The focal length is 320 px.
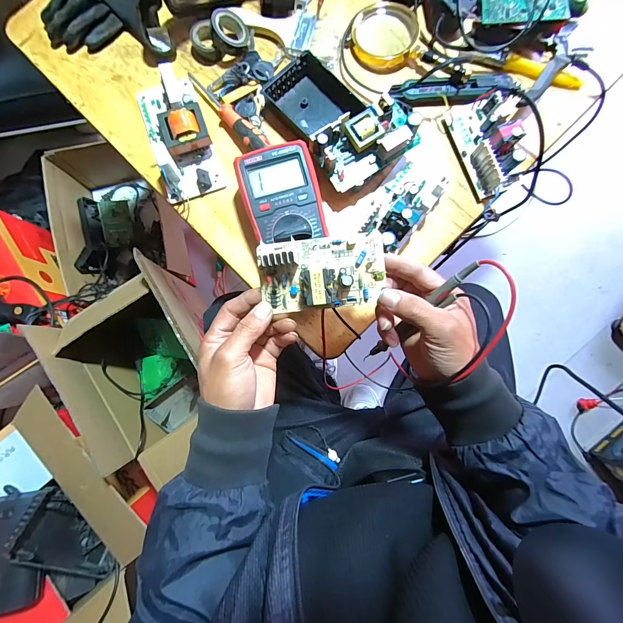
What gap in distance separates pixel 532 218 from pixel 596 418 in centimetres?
61.5

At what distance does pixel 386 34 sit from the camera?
0.44m

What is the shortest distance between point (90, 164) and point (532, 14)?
1044 millimetres

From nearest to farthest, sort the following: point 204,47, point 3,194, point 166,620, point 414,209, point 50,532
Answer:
point 166,620
point 414,209
point 204,47
point 50,532
point 3,194

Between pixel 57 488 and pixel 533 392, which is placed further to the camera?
pixel 533 392

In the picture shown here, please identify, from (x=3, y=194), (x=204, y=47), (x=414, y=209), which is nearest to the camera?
(x=414, y=209)

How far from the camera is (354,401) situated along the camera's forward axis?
0.89 meters

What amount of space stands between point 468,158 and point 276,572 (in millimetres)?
486

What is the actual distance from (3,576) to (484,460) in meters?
0.85

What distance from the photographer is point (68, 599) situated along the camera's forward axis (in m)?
0.67

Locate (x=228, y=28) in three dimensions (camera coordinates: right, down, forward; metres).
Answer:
(-0.113, -0.385, 0.437)

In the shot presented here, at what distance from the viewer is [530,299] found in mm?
987

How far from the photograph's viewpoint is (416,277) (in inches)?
12.48

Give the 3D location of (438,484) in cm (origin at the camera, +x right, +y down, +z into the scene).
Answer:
(13.3, 18.2, 33.6)

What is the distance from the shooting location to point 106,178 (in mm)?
977

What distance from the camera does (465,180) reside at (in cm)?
42.4

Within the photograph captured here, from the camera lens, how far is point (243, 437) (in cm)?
28.9

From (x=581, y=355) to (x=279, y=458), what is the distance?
97.6cm

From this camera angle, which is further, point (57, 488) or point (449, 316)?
point (57, 488)

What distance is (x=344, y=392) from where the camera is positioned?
90.2 cm

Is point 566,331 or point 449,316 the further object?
point 566,331

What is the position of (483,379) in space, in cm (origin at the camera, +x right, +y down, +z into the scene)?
(16.0, 6.3, 29.7)

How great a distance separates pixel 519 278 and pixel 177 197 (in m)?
0.99
